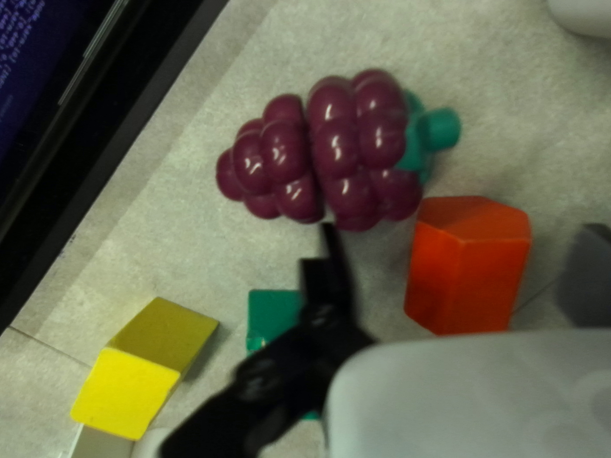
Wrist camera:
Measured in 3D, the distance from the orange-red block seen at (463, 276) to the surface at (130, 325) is 0.118 m.
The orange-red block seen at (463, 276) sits 0.152 m from the camera.
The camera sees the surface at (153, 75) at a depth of 0.147 m.
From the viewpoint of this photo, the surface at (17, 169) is 0.135 m away.
